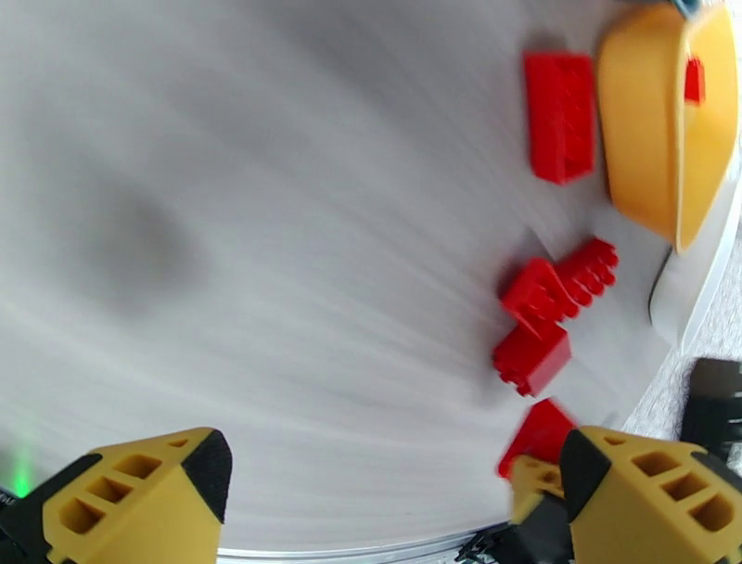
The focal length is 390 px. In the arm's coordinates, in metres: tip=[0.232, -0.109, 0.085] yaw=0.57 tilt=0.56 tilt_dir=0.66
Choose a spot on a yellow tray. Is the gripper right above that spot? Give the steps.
Yellow tray: at (668, 146)
Spot straight below the gripper: (284, 323)
Offset right in the picture ≈ 0.185 m
Offset up in the picture ≈ 0.079 m
Picture right, in the arm's axes = (cos(yaw), sin(yaw)) = (cos(0.57), sin(0.57)) = (0.842, 0.540)
Picture up, in the arm's axes = (-sin(yaw), cos(yaw)) = (-0.540, 0.842)
Move = offset right × picture right + offset up × picture up = 0.185 × (0.842, 0.540) + 0.079 × (-0.540, 0.842) = (0.113, 0.166) m
New position = tip + move = (0.232, -0.109) + (0.113, 0.166) = (0.345, 0.057) m
Length of the move = √(0.113² + 0.166²) = 0.201 m
Lined up (within 0.02 m)? 0.201 ≥ 0.02, so no
